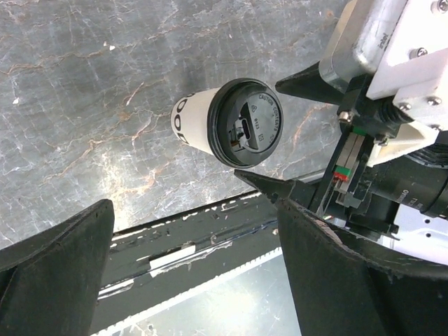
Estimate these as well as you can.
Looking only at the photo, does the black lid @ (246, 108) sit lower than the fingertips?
no

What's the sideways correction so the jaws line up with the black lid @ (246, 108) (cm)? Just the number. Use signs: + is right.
4.8

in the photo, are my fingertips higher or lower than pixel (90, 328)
higher

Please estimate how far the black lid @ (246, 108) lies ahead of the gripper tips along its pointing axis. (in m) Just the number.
0.146

